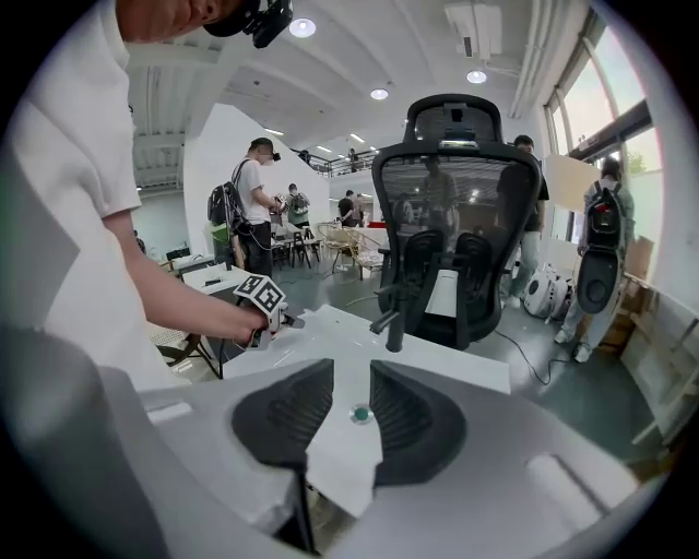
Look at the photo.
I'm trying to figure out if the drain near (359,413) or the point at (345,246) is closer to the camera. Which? The drain near (359,413), it seems.
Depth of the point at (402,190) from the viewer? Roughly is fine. Roughly 0.47 meters from the viewpoint.
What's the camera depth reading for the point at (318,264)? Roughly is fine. 2.94 meters from the camera.
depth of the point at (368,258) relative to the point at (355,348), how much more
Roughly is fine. Roughly 0.92 meters farther from the camera.
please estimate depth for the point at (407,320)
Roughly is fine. Somewhere near 0.58 meters.
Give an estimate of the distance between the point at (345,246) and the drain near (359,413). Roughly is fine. They're about 1.86 meters apart.
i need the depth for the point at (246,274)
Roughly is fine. About 1.03 meters from the camera.
